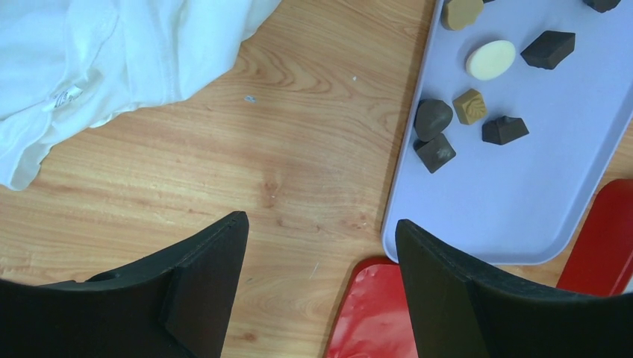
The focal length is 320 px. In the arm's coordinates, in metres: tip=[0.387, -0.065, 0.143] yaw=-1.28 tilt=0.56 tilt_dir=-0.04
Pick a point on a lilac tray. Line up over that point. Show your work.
Lilac tray: at (501, 201)
Where the gripper would land: (292, 152)
Gap right in the picture ~ 0.212 m
Gap up in the picture ~ -0.057 m
Picture right, in the arm's axes = (cos(yaw), sin(yaw)) = (cos(-1.28), sin(-1.28)) = (0.287, -0.958)
Picture up, in the arm's axes = (-sin(yaw), cos(yaw)) = (0.958, 0.287)
Move = gap right * picture right + gap up * picture up = 0.212 * (0.287, -0.958) + (-0.057) * (0.958, 0.287) = (0.006, -0.219) m
New position = tip + move = (0.387, -0.065) + (0.006, -0.219) = (0.393, -0.284) m
Distance to move = sqrt(0.006**2 + (-0.219)**2) = 0.219 m
Lined up before the move (within 0.02 m)? 0.219 >= 0.02, so no
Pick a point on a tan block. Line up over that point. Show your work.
Tan block: at (469, 104)
Where the gripper would land: (292, 152)
Gap right in the picture ~ 0.143 m
Gap up in the picture ~ 0.041 m
Picture right, in the arm's axes = (cos(yaw), sin(yaw)) = (cos(-1.28), sin(-1.28)) = (0.287, -0.958)
Picture up, in the arm's axes = (-sin(yaw), cos(yaw)) = (0.958, 0.287)
Move = gap right * picture right + gap up * picture up = 0.143 * (0.287, -0.958) + 0.041 * (0.958, 0.287) = (0.080, -0.125) m
New position = tip + move = (0.387, -0.065) + (0.080, -0.125) = (0.467, -0.190) m
Distance to move = sqrt(0.080**2 + (-0.125)**2) = 0.148 m
Lined up before the move (within 0.02 m)? 0.148 >= 0.02, so no
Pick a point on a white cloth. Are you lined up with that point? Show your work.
White cloth: at (104, 57)
Where the gripper would land: (292, 152)
Gap right in the picture ~ -0.106 m
Gap up in the picture ~ 0.071 m
Picture right, in the arm's axes = (cos(yaw), sin(yaw)) = (cos(-1.28), sin(-1.28)) = (0.287, -0.958)
Picture up, in the arm's axes = (-sin(yaw), cos(yaw)) = (0.958, 0.287)
Move = gap right * picture right + gap up * picture up = -0.106 * (0.287, -0.958) + 0.071 * (0.958, 0.287) = (0.038, 0.122) m
New position = tip + move = (0.387, -0.065) + (0.038, 0.122) = (0.425, 0.057) m
Distance to move = sqrt(0.038**2 + 0.122**2) = 0.128 m
Lined up (within 0.02 m)? 0.128 >= 0.02, so no
